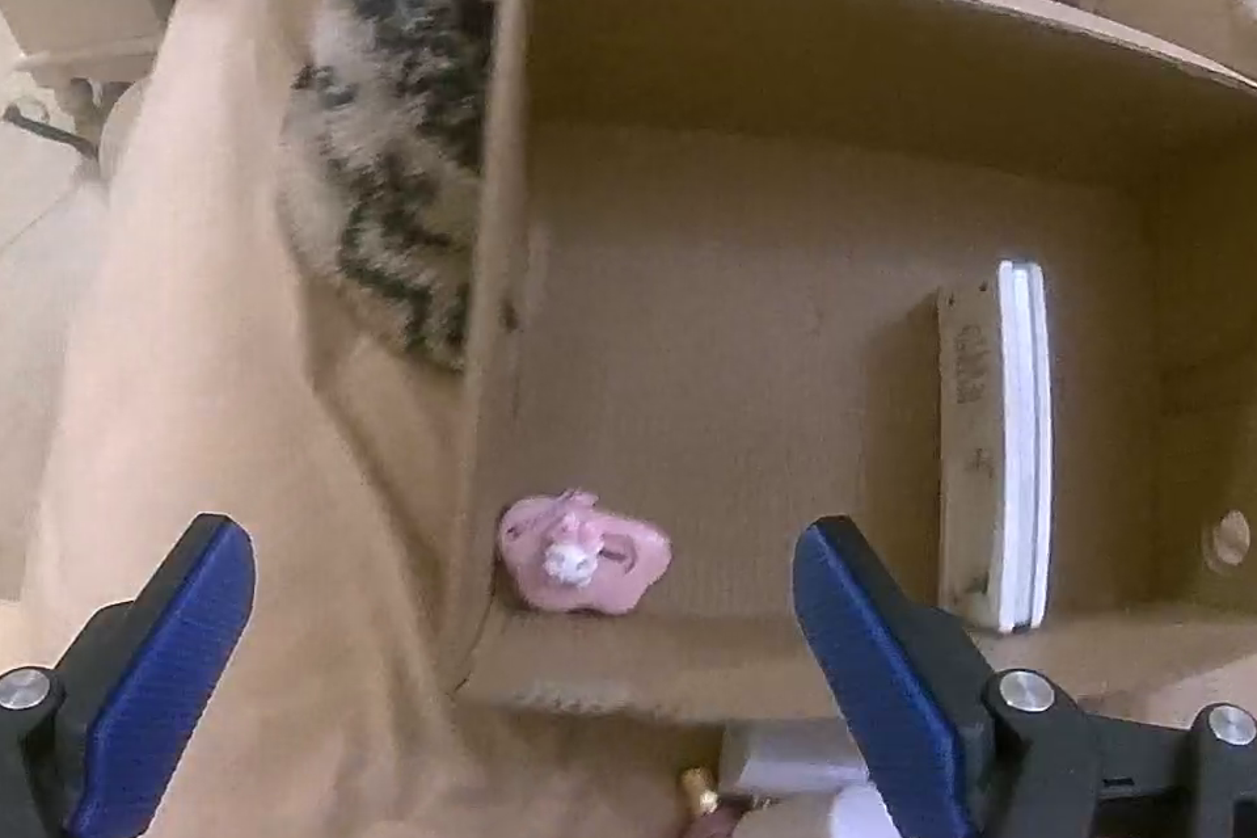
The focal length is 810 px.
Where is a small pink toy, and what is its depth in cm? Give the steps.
Location: (572, 555)
Edges: (581, 609), (586, 492)
Size in the image = sqrt((586 - 581)**2 + (609 - 492)**2) = 117 px
Actual size ~ 3.8 cm
Depth = focal length * actual size / size in the image = 810 * 3.8 / 117 = 26.3 cm
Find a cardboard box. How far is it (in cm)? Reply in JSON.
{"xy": [754, 140], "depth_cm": 29.2}
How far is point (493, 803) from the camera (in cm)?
21.9
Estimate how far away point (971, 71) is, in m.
0.222
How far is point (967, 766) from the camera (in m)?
0.061
